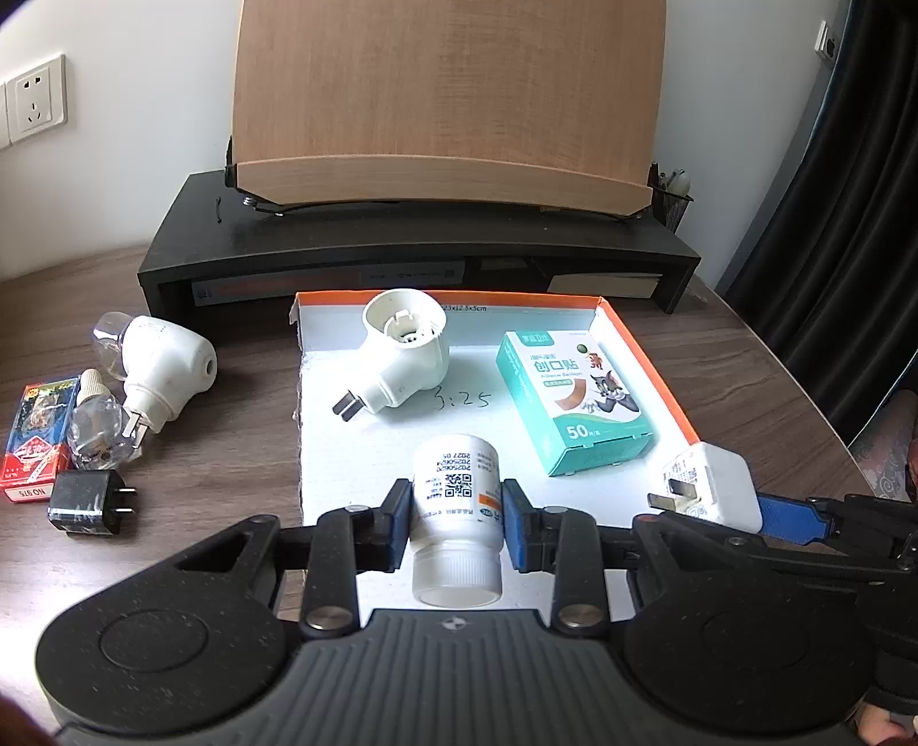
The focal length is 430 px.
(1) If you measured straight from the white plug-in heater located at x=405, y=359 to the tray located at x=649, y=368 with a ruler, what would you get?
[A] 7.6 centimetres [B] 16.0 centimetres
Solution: [B] 16.0 centimetres
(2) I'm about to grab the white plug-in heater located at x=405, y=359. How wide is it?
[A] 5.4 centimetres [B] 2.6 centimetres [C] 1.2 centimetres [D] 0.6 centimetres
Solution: [A] 5.4 centimetres
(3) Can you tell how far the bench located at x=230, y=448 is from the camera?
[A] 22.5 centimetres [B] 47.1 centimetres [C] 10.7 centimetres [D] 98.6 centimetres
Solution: [A] 22.5 centimetres
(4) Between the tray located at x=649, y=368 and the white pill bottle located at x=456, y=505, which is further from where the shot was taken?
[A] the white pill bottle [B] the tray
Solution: [B] the tray
